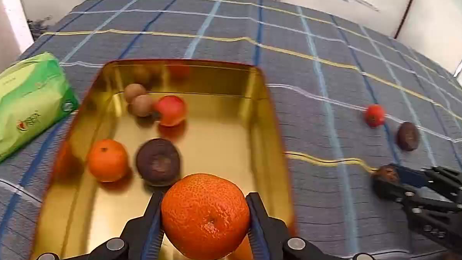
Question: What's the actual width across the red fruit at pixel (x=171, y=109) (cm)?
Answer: 2.9 cm

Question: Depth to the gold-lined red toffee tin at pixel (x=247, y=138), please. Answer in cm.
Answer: 24.7 cm

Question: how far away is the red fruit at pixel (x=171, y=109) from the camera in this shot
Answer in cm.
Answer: 23.1 cm

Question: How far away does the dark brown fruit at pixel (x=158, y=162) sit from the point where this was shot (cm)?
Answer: 19.3 cm

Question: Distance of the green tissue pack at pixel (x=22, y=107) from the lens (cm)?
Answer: 19.7 cm

